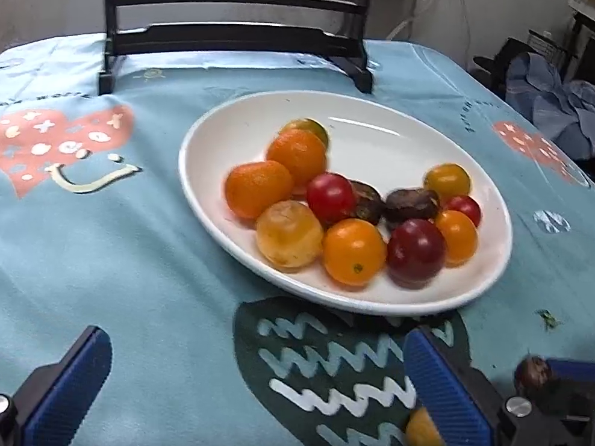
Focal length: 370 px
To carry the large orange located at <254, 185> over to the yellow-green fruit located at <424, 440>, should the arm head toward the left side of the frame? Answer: no
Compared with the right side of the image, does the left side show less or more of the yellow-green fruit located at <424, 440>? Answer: less
